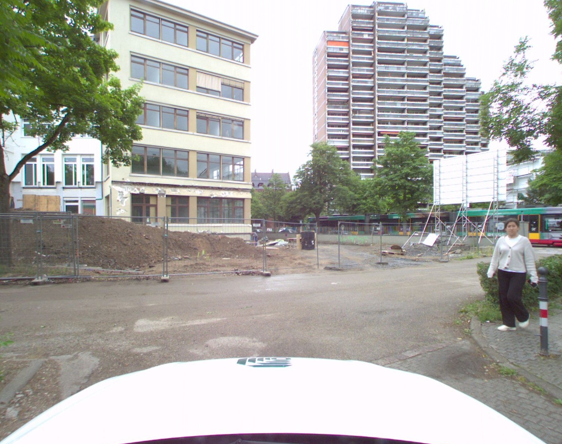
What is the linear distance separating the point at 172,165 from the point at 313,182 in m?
17.6

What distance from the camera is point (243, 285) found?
952cm

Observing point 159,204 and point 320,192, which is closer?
point 159,204

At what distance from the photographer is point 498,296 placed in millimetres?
5284

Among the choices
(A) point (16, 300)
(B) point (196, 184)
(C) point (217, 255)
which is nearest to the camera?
(A) point (16, 300)

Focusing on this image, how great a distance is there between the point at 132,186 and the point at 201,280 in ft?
66.7

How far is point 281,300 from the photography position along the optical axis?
752 centimetres

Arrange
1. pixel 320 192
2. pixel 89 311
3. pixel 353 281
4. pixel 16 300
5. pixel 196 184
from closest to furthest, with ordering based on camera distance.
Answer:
pixel 89 311 → pixel 16 300 → pixel 353 281 → pixel 196 184 → pixel 320 192

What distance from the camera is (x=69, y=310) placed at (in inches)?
244

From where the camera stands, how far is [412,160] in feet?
107

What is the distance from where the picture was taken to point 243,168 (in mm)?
33706

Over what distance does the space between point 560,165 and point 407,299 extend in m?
7.48

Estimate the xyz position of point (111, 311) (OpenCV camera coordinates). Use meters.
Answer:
(-3.39, 1.75, 6.31)

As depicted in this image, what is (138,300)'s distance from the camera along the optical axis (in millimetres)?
7319

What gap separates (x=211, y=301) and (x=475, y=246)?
20.1m

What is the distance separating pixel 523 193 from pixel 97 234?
60001 mm

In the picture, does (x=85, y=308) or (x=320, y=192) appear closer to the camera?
(x=85, y=308)

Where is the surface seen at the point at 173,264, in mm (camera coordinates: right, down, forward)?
(-4713, 1838, 14095)

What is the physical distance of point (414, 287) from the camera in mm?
9159

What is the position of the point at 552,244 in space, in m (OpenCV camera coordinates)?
(22.05, 1.83, 28.66)

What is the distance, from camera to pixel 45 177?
101 feet

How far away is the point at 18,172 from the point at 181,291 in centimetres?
722

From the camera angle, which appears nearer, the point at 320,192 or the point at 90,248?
the point at 90,248
